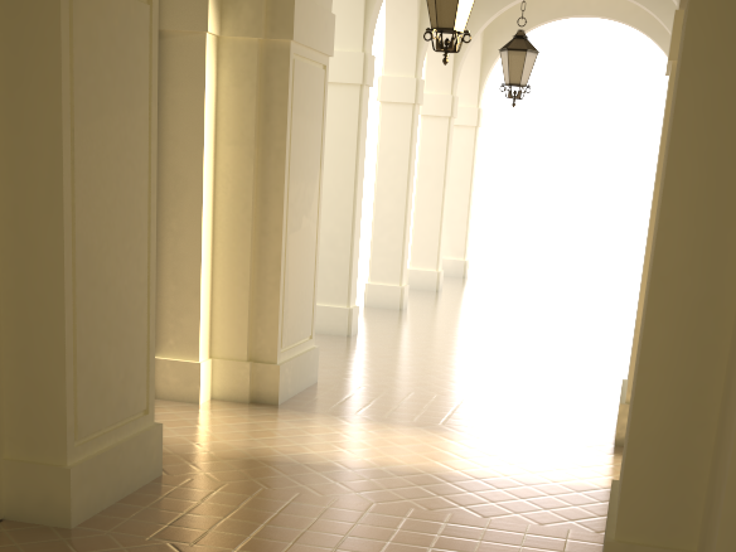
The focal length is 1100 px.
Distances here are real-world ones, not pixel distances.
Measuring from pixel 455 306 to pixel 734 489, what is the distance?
643 inches

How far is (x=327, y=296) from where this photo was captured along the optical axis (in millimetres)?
16877

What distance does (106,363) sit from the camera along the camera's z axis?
307 inches

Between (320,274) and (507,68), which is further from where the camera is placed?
(320,274)

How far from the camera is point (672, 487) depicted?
251 inches

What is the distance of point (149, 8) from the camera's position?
8225 millimetres

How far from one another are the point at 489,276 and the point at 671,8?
8.35 metres

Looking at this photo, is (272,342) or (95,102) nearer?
(95,102)

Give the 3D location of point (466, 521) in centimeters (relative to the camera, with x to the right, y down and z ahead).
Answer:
(74, 179, 802)

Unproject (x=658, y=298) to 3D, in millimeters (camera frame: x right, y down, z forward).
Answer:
(1643, 125, 6324)

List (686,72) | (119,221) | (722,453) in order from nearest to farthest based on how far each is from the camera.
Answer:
1. (722,453)
2. (686,72)
3. (119,221)

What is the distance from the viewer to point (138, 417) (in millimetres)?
8386

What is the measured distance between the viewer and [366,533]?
7.57 m

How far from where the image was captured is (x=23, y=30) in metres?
7.10

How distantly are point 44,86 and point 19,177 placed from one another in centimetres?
57

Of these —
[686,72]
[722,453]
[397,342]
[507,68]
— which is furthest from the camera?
[397,342]

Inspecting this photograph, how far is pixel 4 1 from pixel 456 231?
69.9 feet

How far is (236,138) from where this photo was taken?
37.6 feet

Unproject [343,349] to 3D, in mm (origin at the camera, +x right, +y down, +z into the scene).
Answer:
(-343, 1025, 15565)

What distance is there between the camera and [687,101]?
623 cm

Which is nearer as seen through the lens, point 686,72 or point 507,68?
point 686,72

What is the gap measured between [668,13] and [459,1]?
48.6 feet

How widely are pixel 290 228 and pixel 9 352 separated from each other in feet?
15.8
